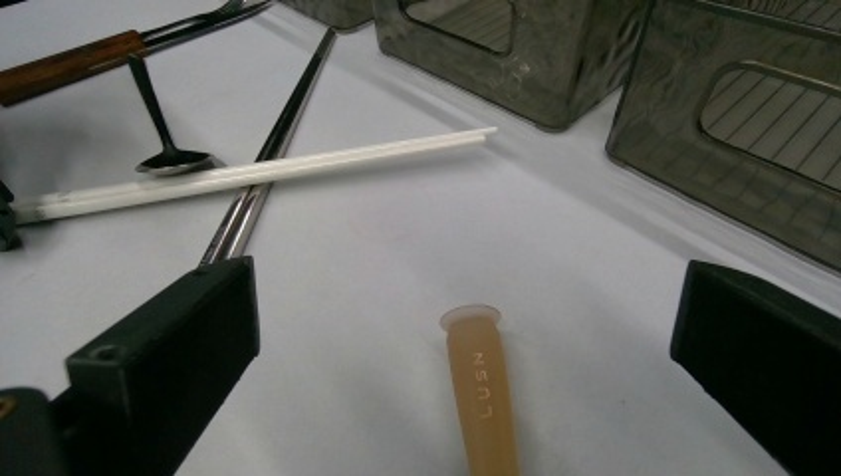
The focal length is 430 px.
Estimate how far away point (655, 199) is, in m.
0.189
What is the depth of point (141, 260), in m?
0.192
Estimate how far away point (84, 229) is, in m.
0.208
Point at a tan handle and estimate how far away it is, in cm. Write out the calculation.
Position in the image: (475, 342)
Edges: (457, 396), (508, 388)
Apparent size = sqrt((508 - 457)**2 + (396 - 388)**2) = 52 px
Physical size ~ 1.6 cm
Depth = focal length * physical size / apparent size = 430 * 1.6 / 52 = 13.2 cm
